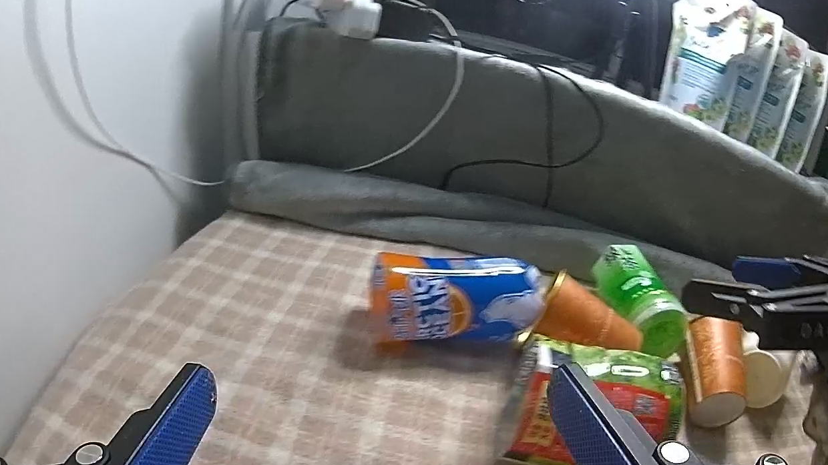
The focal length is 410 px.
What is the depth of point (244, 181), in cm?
41.0
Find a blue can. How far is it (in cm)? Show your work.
Position in the image: (457, 300)
Opposite edges: (457, 257), (457, 339)
Span in the image = 339 − 257 = 82 px
Actual span ≈ 5.8 cm
Distance = focal length × actual span / span in the image = 410 × 5.8 / 82 = 29.0 cm
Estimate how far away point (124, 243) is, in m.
0.344
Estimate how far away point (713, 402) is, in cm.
22.3
